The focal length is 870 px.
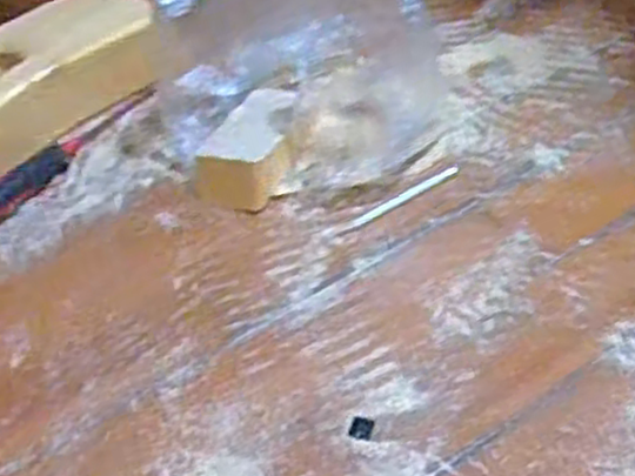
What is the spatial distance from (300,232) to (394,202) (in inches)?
3.30

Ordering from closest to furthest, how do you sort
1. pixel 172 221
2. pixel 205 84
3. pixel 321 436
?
1. pixel 321 436
2. pixel 172 221
3. pixel 205 84

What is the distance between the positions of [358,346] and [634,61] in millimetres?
408

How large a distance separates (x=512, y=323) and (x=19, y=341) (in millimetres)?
381

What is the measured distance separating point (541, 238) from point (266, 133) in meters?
0.258

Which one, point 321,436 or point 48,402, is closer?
point 321,436

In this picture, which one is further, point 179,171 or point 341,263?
point 179,171

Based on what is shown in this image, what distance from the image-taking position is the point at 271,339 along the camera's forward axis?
666mm

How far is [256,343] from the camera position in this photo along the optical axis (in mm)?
666

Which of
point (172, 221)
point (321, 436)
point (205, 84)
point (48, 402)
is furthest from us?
point (205, 84)

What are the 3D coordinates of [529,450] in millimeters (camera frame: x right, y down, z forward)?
(143, 143, 570)

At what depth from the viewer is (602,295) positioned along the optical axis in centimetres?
64.1

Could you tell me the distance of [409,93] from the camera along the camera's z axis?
786 mm

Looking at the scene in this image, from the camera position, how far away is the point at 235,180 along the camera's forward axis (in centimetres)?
76.3

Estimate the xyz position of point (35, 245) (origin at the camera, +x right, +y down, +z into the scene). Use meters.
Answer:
(-0.237, 0.007, 0.762)

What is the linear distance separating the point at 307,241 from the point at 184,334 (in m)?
0.125

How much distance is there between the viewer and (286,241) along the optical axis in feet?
2.377

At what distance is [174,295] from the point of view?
0.711 m

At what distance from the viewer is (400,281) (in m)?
0.682

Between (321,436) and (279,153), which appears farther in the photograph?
(279,153)

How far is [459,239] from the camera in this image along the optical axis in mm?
703

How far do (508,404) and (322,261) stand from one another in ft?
0.645

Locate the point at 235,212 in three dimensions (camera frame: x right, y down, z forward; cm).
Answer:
(-6.9, -2.2, 75.5)
